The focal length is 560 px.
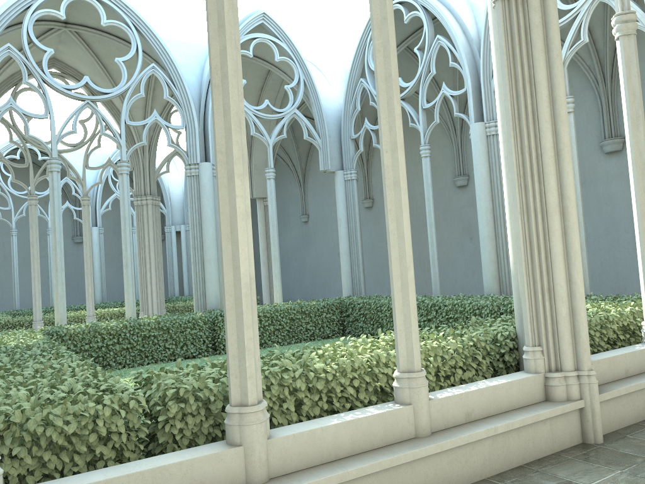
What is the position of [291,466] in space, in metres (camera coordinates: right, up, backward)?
(-0.18, -1.36, -3.37)

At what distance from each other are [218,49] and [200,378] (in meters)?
2.06

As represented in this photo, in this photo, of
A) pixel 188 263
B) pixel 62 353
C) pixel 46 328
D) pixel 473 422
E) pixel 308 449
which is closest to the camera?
pixel 308 449

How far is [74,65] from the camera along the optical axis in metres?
15.1

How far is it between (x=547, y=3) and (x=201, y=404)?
4.29 meters

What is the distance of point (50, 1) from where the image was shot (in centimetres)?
1166

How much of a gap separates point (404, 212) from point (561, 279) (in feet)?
5.44

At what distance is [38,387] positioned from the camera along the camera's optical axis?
143 inches

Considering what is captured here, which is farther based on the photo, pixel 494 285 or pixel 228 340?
pixel 494 285

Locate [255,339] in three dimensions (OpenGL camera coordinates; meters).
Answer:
(-0.41, -0.59, -3.38)

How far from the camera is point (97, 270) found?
22.9 m

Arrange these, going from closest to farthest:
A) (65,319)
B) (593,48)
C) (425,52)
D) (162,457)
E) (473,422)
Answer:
(162,457) < (473,422) < (65,319) < (425,52) < (593,48)

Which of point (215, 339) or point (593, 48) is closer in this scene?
point (215, 339)

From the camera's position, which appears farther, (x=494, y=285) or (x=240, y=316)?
(x=494, y=285)

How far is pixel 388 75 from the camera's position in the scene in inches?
160

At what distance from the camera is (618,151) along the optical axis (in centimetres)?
1250

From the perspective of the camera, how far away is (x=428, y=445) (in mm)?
3712

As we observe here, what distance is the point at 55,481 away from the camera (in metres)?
2.84

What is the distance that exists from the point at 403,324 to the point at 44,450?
238 cm

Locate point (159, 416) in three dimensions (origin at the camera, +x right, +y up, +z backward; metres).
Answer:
(-0.99, -1.06, -3.40)

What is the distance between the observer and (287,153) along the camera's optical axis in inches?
944

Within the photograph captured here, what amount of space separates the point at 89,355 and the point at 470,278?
10705 mm

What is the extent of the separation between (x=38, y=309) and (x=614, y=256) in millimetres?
14096
